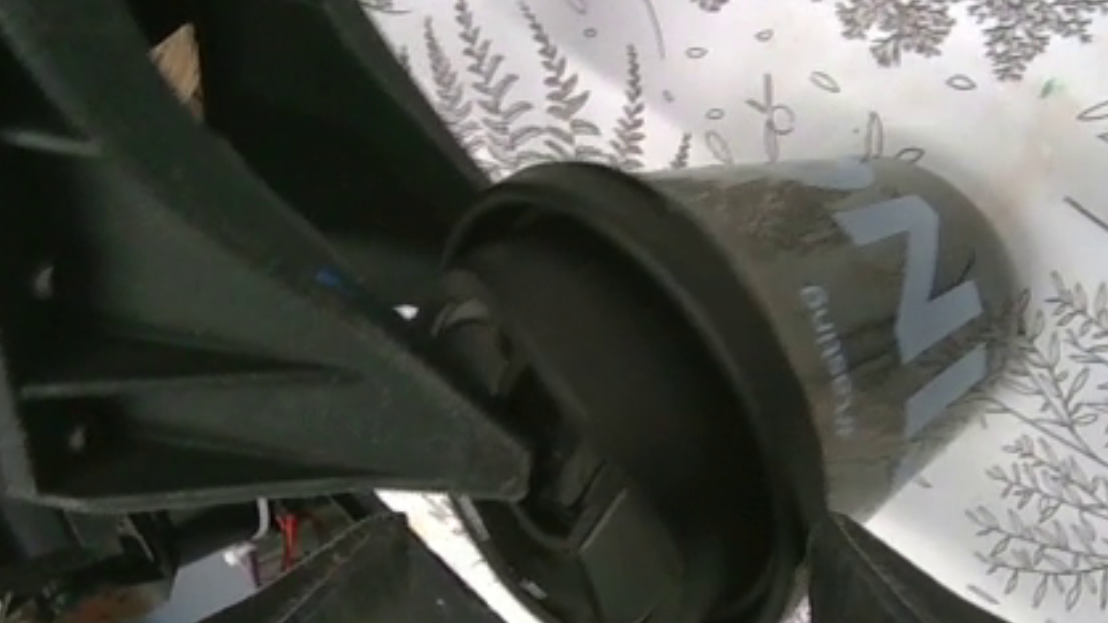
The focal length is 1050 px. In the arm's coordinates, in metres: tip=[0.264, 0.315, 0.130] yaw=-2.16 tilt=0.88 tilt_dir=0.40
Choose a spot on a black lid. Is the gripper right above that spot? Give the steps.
Black lid: at (600, 314)
Where the gripper would land: (630, 525)
Error right in the picture ~ -0.010 m
Error up in the picture ~ 0.029 m
Picture right, in the arm's axes = (cos(yaw), sin(yaw)) = (cos(-2.16), sin(-2.16)) = (-0.556, -0.831)
Picture up, in the arm's axes = (-sin(yaw), cos(yaw)) = (0.831, -0.556)
Move = error right * picture right + error up * picture up = -0.010 * (-0.556, -0.831) + 0.029 * (0.831, -0.556) = (0.030, -0.008) m
Target = tip + move = (0.264, 0.315) + (0.030, -0.008) = (0.294, 0.307) m
Distance to move = sqrt(0.030**2 + (-0.008)**2) = 0.031 m
Lined up (within 0.02 m)? 0.031 >= 0.02, so no
